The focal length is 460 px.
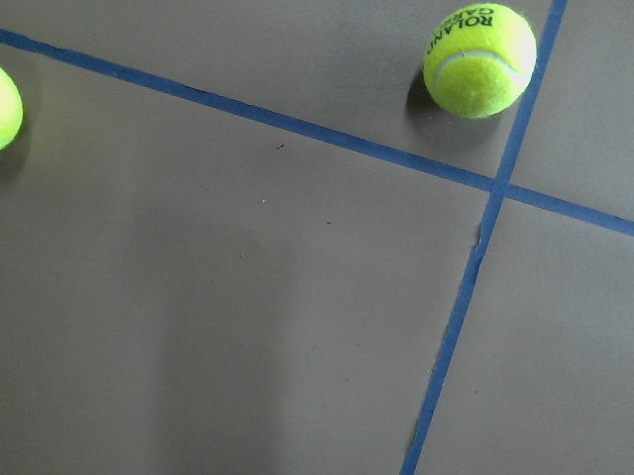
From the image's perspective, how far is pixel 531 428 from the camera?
1.098ft

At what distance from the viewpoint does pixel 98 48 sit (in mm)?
329

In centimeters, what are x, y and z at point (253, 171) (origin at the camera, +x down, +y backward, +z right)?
(-4.6, -33.0, -4.7)

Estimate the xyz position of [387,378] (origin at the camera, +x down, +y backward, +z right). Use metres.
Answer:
(0.104, -0.334, 0.051)

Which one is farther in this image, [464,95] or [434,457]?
[434,457]

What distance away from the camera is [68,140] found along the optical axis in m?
0.332

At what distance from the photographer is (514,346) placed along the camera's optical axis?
0.332 meters

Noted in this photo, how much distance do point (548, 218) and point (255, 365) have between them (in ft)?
0.778

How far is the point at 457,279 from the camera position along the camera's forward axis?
0.331 meters

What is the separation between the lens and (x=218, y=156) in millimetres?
330

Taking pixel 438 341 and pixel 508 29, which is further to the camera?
pixel 438 341

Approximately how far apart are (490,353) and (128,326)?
0.870 feet

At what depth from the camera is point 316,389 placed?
33.6cm

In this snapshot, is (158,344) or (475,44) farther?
(158,344)

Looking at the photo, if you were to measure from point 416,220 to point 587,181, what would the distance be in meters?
0.125

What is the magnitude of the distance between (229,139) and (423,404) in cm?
23.9

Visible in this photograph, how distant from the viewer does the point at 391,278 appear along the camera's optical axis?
1.088 feet

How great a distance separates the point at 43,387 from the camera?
33.8cm

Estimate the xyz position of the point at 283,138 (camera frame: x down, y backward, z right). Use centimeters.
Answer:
(-7.1, -32.9, -2.5)

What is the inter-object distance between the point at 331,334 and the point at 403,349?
5.4cm

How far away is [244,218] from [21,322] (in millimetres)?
182
